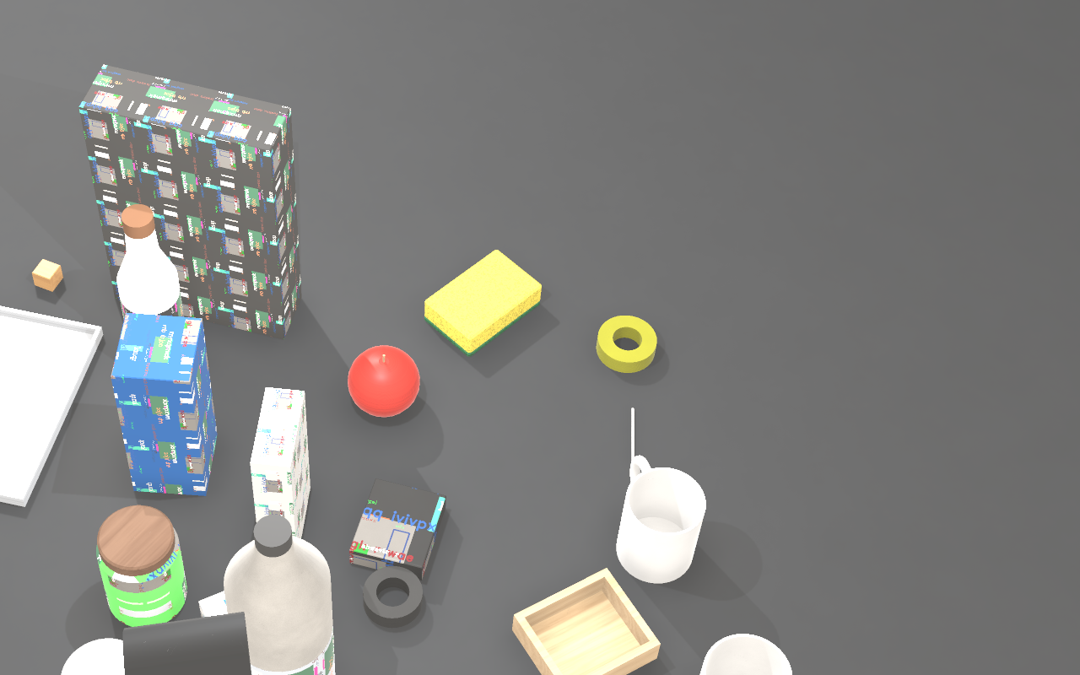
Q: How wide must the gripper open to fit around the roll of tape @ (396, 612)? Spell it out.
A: Six centimetres
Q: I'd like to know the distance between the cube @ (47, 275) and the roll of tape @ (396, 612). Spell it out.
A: Fifty-six centimetres
